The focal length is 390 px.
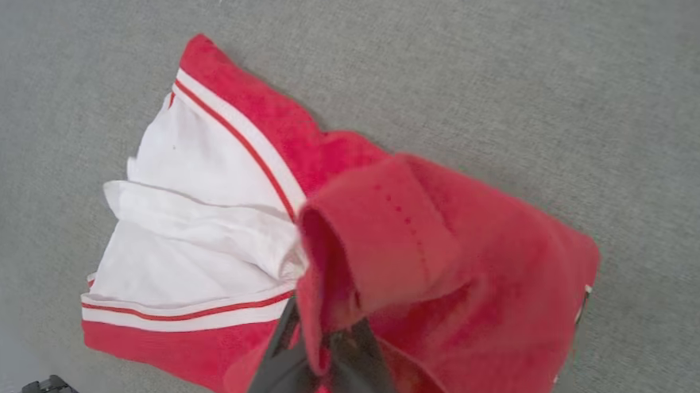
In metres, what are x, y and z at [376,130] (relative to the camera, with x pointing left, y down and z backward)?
(-0.015, -0.038, -0.233)

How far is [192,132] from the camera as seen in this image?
0.768 feet

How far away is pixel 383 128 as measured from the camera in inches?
9.18

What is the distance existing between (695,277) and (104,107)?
1.207 feet

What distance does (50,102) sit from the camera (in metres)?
0.286

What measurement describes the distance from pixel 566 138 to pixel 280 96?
0.159 metres

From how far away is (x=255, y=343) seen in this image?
210 mm

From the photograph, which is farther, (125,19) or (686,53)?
(125,19)

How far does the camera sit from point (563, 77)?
0.750ft

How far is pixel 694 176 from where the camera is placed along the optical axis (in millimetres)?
208

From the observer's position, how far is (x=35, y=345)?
0.841 ft

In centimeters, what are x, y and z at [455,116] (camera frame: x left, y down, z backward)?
(-5.8, -4.4, -23.0)

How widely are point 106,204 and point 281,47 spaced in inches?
6.31

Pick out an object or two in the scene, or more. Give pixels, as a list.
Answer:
- garment [423,260]

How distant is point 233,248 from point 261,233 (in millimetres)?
22

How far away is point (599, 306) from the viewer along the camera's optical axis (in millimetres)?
199
